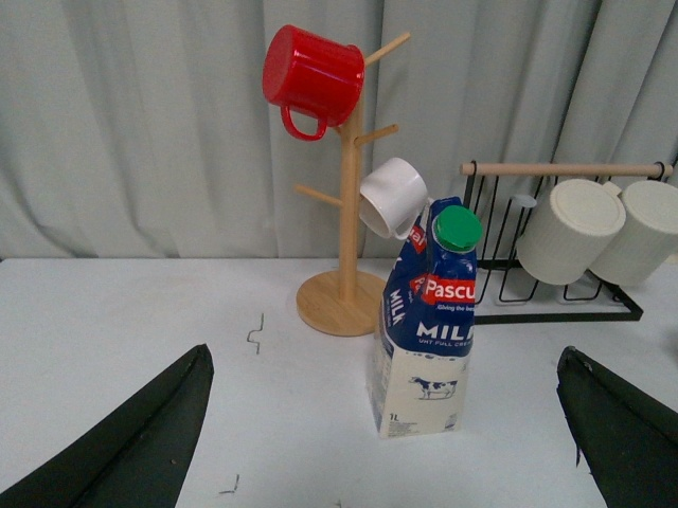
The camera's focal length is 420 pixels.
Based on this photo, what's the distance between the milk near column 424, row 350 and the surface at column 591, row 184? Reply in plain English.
Approximately 28.3 centimetres.
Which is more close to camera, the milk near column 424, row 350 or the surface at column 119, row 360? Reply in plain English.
The milk near column 424, row 350 is nearer the lens.
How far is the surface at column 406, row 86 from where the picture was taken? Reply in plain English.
Estimated at 46.6 centimetres.
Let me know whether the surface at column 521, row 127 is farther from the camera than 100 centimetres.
nope
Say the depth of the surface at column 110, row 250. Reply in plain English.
Somewhere near 60.7 centimetres.
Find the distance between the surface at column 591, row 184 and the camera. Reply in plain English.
Looks like 44.0 centimetres.
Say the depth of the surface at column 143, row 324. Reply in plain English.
Approximately 50.1 centimetres.
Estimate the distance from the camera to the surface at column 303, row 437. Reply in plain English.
About 37.2 centimetres from the camera.
